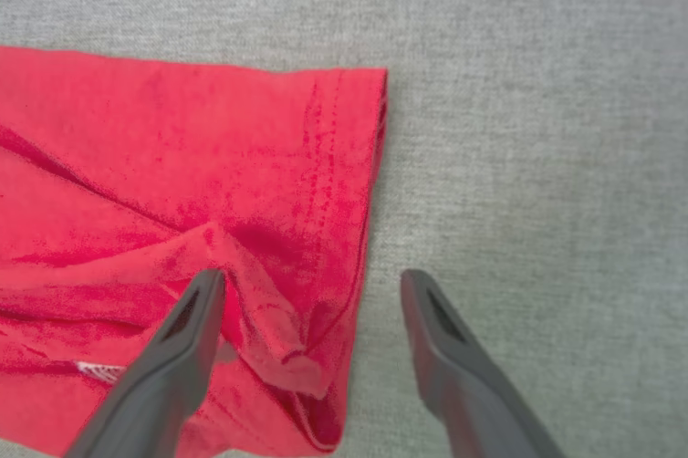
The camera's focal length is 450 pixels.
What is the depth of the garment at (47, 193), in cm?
16.4
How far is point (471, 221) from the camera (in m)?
0.13
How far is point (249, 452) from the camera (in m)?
0.15
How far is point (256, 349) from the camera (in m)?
0.13
